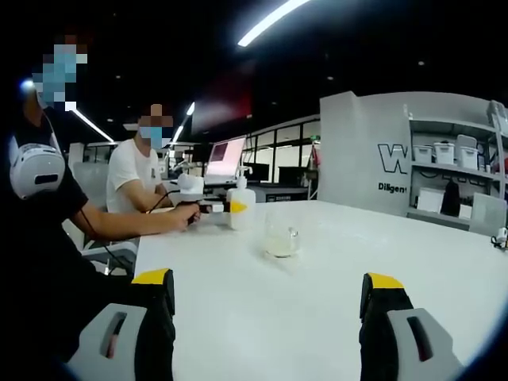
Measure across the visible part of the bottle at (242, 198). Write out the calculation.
Actual span ≈ 7.5 cm
Endpoints: (229, 198), (255, 198)
Apparent span = 255 − 229 = 26 px
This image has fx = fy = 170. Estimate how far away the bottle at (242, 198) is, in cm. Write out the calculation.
Distance = focal length × actual span / apparent span = 170 × 7.5 / 26 = 49.0 cm
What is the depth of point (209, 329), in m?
0.13
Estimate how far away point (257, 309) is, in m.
0.17
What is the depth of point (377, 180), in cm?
218.9
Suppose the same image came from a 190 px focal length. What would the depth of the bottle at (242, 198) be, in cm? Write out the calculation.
Distance = focal length × actual span / apparent span = 190 × 7.5 / 26 = 54.8 cm
